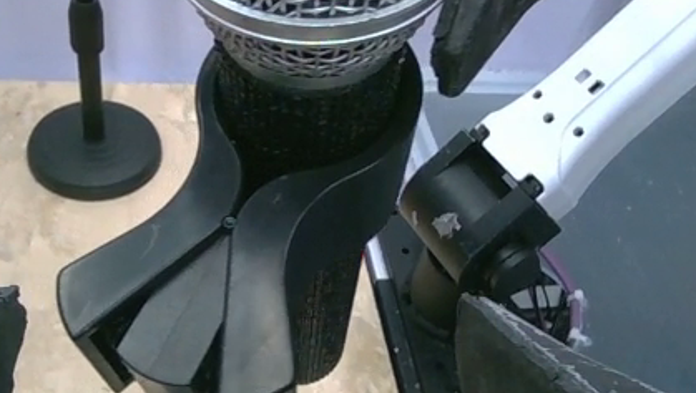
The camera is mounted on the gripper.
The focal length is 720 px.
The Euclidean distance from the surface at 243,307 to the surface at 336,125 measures 4 cm.
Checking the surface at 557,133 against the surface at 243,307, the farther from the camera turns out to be the surface at 557,133.
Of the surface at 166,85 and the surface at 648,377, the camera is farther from the surface at 166,85.
